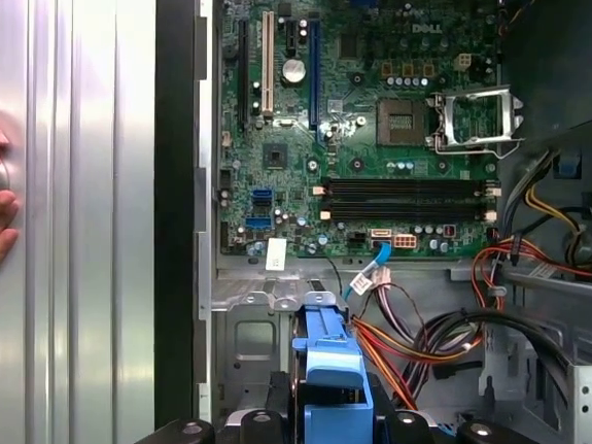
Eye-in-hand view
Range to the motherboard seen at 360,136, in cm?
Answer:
Roughly 35.8 centimetres from the viewpoint.
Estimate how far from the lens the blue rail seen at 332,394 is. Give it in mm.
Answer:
The blue rail seen at 332,394 sits about 125 millimetres away.
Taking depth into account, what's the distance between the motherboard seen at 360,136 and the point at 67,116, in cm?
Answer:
I get 26.7 centimetres.
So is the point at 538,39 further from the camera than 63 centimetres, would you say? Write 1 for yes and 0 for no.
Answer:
0
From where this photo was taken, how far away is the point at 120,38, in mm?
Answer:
Approximately 374 millimetres.
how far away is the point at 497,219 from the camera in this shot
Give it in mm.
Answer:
Depth: 360 millimetres.
